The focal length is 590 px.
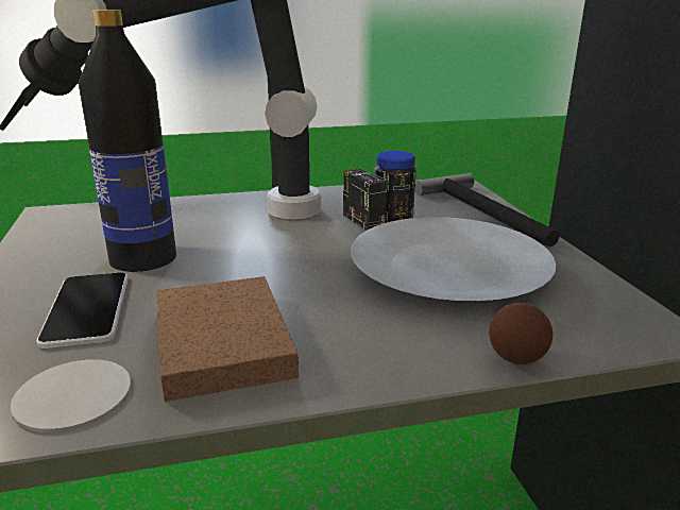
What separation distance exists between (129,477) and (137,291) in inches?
39.05

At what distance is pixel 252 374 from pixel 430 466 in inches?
44.93

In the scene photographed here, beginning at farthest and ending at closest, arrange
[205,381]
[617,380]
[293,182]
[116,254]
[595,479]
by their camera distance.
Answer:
[595,479]
[293,182]
[116,254]
[617,380]
[205,381]

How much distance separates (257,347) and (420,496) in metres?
1.07

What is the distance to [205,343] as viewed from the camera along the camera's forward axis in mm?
562

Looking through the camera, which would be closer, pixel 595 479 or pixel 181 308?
pixel 181 308

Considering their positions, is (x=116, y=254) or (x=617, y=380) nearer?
(x=617, y=380)

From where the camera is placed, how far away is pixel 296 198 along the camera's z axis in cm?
92.8

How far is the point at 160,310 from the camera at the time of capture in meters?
0.62

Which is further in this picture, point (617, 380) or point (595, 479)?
point (595, 479)

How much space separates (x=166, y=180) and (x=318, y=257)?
0.22 metres

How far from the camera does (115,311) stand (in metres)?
0.66

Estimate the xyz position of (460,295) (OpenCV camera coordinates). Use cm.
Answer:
(13.9, 4.7, 68.4)

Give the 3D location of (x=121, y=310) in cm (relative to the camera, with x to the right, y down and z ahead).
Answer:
(-24.8, 6.3, 67.5)

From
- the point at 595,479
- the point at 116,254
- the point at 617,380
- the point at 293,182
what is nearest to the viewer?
the point at 617,380

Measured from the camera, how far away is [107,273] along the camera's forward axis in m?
0.74

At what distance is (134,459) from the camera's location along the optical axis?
0.49 m

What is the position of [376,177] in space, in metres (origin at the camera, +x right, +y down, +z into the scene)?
(0.055, -0.116, 0.890)

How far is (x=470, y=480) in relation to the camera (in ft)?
4.93

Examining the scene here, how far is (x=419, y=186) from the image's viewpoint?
1.04 m

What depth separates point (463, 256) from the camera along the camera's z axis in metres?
0.80

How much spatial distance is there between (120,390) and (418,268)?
15.53 inches

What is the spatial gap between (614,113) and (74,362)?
3.065ft
